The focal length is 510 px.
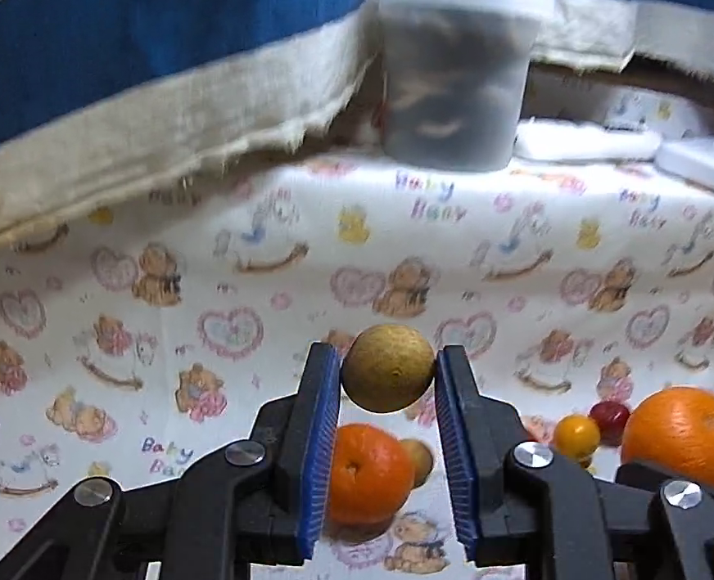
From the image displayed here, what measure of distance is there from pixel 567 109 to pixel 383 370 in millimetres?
315

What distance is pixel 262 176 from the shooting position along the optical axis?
23.9 cm

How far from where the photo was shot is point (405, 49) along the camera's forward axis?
23.5 centimetres

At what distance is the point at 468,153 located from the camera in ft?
0.83

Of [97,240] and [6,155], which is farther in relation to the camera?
[97,240]

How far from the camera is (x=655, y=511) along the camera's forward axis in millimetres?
65

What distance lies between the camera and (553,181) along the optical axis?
0.26 meters

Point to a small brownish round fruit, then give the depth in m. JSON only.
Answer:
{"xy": [389, 368], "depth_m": 0.119}

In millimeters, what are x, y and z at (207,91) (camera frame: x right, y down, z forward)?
(-63, -81, 191)

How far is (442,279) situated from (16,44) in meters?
0.24

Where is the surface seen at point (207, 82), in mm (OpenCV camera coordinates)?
(-63, -84, 189)

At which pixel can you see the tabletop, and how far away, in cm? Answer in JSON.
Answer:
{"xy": [57, 420], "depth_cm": 25.9}

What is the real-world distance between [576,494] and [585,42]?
28.6 centimetres

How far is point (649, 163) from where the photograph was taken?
313mm

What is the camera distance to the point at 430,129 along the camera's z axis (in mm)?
251

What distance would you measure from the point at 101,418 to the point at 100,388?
1.8 centimetres

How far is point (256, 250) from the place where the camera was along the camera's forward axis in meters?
0.25

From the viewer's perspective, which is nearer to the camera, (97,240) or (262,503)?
(262,503)

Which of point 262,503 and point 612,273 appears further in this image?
point 612,273
